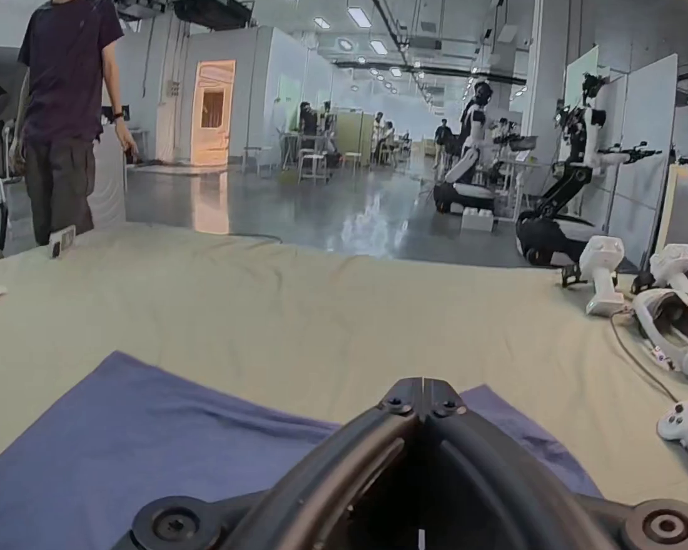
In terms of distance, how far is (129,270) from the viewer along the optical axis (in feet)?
2.699

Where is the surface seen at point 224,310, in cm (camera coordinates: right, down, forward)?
(-23.7, 7.3, 68.8)

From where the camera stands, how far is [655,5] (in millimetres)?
3371

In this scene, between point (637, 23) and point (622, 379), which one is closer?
point (622, 379)

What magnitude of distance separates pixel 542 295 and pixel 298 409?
25.91 inches

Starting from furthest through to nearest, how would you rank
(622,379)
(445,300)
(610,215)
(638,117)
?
(610,215), (638,117), (445,300), (622,379)

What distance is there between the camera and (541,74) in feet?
14.392

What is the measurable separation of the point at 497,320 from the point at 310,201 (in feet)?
12.214

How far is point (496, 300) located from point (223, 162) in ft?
23.983

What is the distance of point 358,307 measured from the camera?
2.381 ft

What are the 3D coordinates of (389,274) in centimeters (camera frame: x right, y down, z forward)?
(11.6, -0.2, 90.9)

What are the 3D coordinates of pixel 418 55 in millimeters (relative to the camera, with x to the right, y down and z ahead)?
(1350, -4476, 6218)

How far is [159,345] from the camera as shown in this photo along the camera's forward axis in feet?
1.820

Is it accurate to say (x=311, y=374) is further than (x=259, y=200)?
No

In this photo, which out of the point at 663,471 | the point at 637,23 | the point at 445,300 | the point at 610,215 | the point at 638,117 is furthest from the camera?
the point at 637,23

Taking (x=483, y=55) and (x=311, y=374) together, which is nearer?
(x=311, y=374)

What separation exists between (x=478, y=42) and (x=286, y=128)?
4.362 metres

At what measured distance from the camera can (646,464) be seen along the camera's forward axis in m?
0.294

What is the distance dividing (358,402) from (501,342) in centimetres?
30.0

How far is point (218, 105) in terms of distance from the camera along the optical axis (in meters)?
6.834

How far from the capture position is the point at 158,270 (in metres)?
0.840

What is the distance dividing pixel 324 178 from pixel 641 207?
4.501m

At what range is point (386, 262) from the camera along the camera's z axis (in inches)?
39.16
